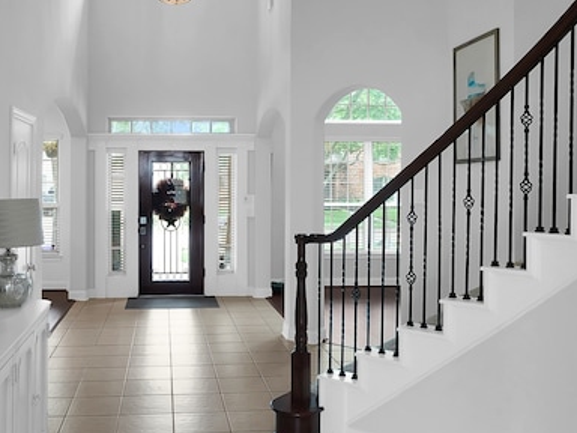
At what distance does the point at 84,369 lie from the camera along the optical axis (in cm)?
564

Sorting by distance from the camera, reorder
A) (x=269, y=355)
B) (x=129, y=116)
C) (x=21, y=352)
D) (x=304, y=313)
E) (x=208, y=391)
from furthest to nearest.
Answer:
(x=129, y=116)
(x=269, y=355)
(x=208, y=391)
(x=304, y=313)
(x=21, y=352)

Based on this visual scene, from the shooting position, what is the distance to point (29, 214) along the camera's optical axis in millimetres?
3754

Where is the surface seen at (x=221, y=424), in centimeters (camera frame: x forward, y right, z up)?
(433, -43, -133)

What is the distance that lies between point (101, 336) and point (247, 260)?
2.94 metres

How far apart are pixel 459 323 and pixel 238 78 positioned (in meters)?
6.59

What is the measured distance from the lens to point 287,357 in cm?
613

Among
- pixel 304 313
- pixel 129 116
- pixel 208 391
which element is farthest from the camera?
pixel 129 116

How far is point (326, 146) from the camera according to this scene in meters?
10.0

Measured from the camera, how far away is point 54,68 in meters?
6.33

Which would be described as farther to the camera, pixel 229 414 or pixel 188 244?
pixel 188 244

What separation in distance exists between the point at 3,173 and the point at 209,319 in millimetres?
3901

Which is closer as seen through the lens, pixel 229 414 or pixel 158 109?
pixel 229 414

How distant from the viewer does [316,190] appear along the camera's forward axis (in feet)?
21.7

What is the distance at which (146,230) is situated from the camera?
9.26 m

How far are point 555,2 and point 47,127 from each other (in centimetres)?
716

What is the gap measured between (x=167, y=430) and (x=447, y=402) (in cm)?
177

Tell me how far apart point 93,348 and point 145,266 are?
117 inches

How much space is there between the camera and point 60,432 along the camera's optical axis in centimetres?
417

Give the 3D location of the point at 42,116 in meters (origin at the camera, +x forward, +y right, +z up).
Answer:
(5.72, -2.12, 0.86)

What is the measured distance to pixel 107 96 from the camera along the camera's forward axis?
9.11 m

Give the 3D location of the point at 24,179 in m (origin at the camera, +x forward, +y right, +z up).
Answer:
(5.19, -2.06, 0.29)

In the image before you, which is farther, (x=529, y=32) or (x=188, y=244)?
(x=188, y=244)
